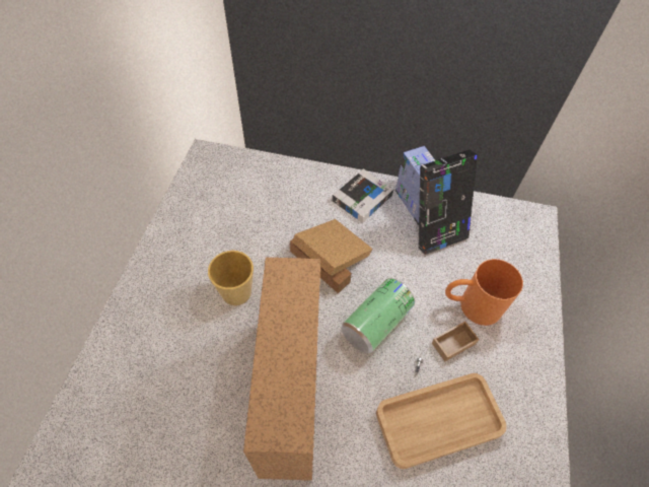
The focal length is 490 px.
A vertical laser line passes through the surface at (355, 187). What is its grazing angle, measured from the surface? 90°
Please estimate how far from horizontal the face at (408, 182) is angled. 90°
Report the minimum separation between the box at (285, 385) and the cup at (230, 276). 4 centimeters
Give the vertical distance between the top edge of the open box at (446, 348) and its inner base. 2 centimeters
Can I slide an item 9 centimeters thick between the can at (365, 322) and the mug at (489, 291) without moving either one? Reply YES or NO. NO
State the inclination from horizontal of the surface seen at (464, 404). 0°
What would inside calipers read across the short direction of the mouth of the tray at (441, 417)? 8 centimeters
